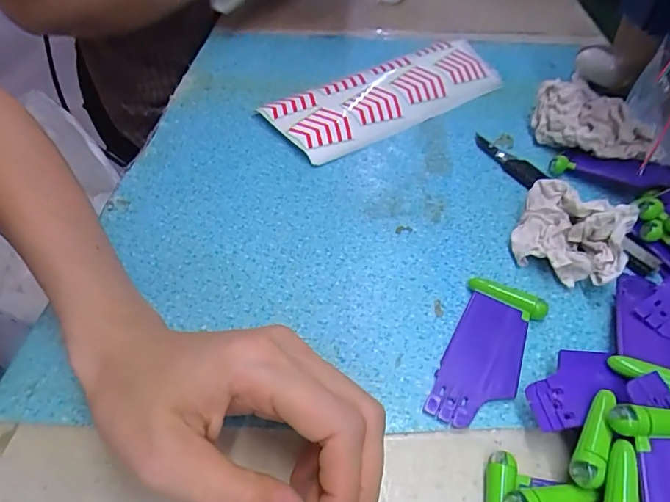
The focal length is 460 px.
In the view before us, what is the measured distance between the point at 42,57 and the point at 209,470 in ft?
1.88

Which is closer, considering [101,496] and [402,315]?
[101,496]

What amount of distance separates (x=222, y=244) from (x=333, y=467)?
0.18m

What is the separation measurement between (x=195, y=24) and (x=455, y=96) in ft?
0.97

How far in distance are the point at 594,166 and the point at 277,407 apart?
0.30 m

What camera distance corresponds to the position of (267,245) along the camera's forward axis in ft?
0.98

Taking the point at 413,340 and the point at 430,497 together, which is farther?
the point at 413,340

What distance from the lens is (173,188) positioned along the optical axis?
33.3cm

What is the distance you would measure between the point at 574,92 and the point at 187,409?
360 millimetres

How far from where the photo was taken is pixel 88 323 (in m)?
0.20

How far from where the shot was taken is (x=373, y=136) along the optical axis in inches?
14.68

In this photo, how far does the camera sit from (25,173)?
0.25m

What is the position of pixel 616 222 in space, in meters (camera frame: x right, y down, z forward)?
(0.161, -0.016, 0.263)

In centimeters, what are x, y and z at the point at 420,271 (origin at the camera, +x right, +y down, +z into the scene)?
(5.3, 1.3, 28.6)

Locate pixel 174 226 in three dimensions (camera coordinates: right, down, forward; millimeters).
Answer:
(-108, -17, 309)

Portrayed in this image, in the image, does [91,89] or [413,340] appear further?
[91,89]

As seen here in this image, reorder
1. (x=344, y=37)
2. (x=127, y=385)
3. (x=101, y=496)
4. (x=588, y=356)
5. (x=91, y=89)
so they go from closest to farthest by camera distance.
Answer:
1. (x=127, y=385)
2. (x=101, y=496)
3. (x=588, y=356)
4. (x=344, y=37)
5. (x=91, y=89)

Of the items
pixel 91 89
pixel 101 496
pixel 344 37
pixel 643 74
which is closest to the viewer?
pixel 101 496

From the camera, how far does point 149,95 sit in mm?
577

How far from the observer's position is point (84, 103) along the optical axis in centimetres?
63.9

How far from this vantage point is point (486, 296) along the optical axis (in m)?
0.27

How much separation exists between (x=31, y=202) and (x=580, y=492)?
292 mm

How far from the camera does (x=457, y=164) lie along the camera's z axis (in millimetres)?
355
